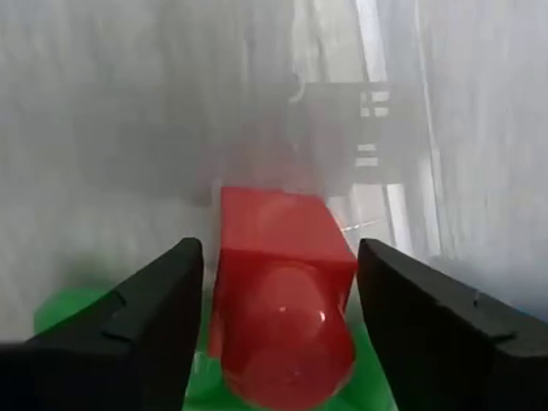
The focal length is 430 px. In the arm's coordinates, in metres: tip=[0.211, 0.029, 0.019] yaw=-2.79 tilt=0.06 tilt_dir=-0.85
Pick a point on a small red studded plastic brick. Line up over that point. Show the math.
Small red studded plastic brick: at (275, 299)
Where the gripper would land: (280, 266)
Error right in the picture ≈ -0.003 m
Error up in the picture ≈ 0.003 m
Picture right, in the arm's axes = (cos(yaw), sin(yaw)) = (cos(-2.79), sin(-2.79)) = (-0.939, -0.344)
Picture up, in the arm's axes = (-sin(yaw), cos(yaw)) = (0.344, -0.939)
Move = error right × picture right + error up × picture up = -0.003 × (-0.939, -0.344) + 0.003 × (0.344, -0.939) = (0.004, -0.002) m
Target = tip + move = (0.211, 0.029) + (0.004, -0.002) = (0.215, 0.027) m
Distance to move = √(0.004² + (-0.002)²) = 0.004 m
Lined up before moving (within 0.02 m)? 0.004 < 0.02, so yes
